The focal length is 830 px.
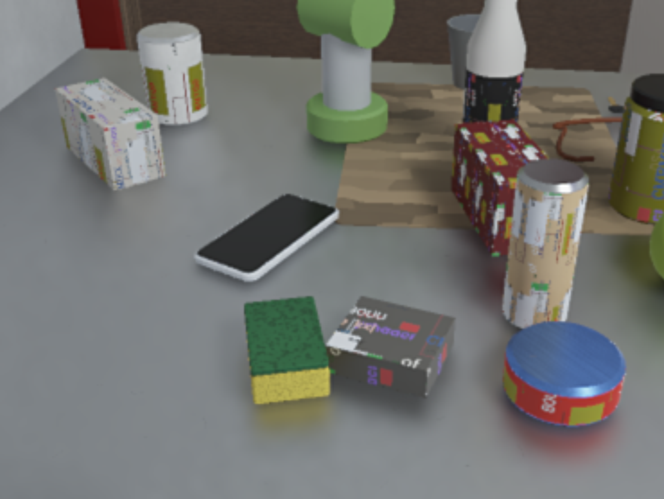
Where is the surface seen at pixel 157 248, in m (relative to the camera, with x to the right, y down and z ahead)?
(-0.165, -0.001, 0.790)

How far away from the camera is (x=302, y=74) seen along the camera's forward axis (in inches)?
47.15

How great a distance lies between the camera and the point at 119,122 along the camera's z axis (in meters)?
0.865

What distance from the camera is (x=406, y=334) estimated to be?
0.623 meters

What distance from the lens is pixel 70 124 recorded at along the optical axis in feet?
3.105

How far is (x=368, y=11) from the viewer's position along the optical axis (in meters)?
0.915

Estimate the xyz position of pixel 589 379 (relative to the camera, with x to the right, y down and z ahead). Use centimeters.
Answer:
(17.8, 9.0, 56.3)

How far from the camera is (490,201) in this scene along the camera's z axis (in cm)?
75.1

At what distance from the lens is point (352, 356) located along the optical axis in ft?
2.002

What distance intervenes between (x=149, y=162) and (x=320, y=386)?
15.95 inches

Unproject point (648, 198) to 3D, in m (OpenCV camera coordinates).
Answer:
(0.307, -0.050, 0.790)

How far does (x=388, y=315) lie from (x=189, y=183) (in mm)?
349

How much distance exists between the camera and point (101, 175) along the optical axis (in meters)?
0.912

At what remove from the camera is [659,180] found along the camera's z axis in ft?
2.550
